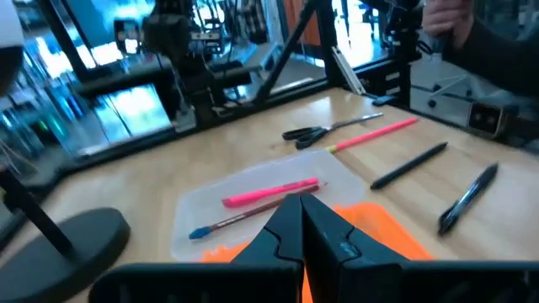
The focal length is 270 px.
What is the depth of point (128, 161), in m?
0.639
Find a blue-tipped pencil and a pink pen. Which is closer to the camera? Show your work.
Blue-tipped pencil: pixel (205, 231), depth ≈ 34.6 cm
Pink pen: pixel (244, 199), depth ≈ 38.3 cm
Comparison: 34.6 < 38.3
Closer: blue-tipped pencil
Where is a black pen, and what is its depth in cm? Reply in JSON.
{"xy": [433, 151], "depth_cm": 38.1}
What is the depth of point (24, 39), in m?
0.274
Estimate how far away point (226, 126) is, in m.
0.694
